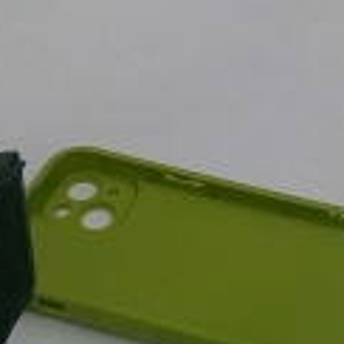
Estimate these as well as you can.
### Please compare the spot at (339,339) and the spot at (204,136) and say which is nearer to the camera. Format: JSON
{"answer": "spot at (339,339)"}

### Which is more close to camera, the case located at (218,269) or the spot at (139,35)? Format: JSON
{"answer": "case located at (218,269)"}

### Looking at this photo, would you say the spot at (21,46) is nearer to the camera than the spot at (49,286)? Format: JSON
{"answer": false}

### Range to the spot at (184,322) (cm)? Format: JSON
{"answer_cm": 22.1}

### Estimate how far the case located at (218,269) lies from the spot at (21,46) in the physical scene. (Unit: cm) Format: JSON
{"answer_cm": 19.4}

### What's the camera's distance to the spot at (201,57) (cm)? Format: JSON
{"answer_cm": 35.5}

